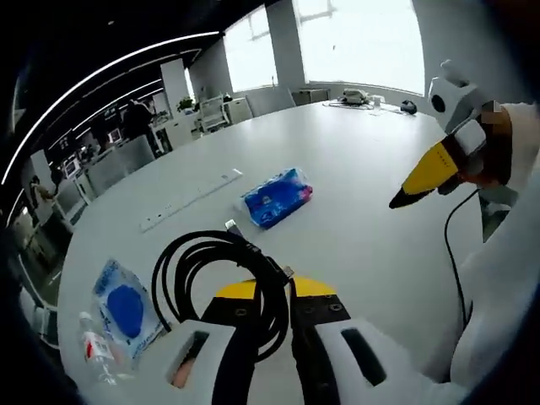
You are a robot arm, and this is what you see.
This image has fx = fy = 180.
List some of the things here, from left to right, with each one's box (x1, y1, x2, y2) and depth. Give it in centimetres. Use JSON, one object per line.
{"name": "white power strip", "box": [139, 169, 243, 233], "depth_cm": 34.9}
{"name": "green potted plant", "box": [176, 96, 193, 112], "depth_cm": 278.0}
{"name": "office chair", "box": [200, 94, 230, 132], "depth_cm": 278.9}
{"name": "blue tissue pack", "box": [241, 168, 313, 230], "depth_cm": 32.0}
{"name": "office chair", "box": [246, 86, 296, 116], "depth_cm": 127.6}

